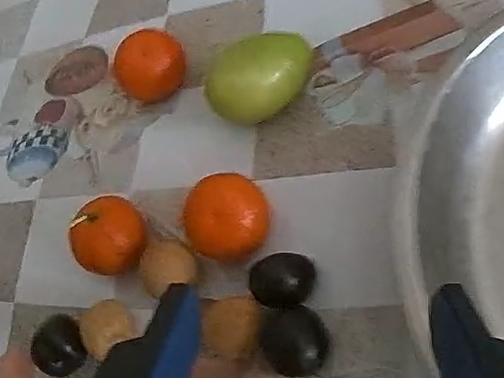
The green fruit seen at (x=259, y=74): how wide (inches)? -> 2.1 in
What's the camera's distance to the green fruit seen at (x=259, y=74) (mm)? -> 230 mm
